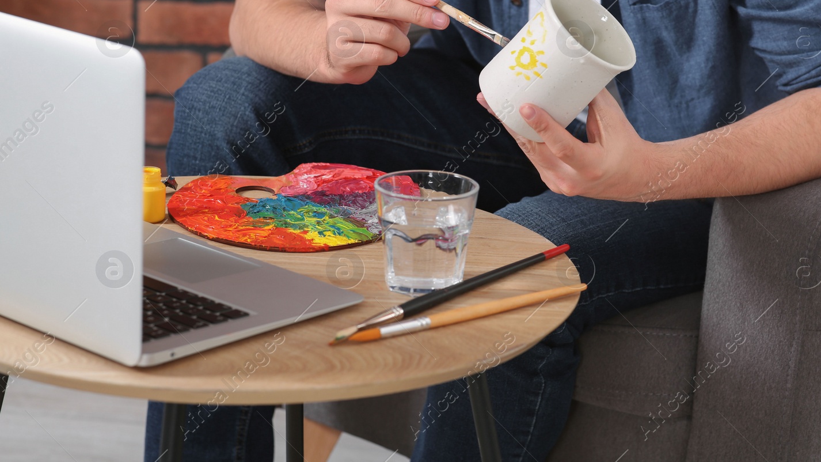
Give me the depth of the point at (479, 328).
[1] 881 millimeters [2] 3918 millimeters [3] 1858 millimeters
[1] 881 millimeters
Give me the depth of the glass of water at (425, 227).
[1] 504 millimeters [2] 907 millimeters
[2] 907 millimeters
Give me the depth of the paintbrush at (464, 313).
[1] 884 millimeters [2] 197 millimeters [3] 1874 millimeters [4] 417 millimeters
[1] 884 millimeters
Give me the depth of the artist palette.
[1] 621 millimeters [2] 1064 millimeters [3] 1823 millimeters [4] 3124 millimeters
[2] 1064 millimeters
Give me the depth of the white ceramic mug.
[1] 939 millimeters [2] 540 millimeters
[1] 939 millimeters
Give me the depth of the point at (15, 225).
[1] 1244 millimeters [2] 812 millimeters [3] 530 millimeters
[2] 812 millimeters
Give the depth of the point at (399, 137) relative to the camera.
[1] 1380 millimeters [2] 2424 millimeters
[1] 1380 millimeters
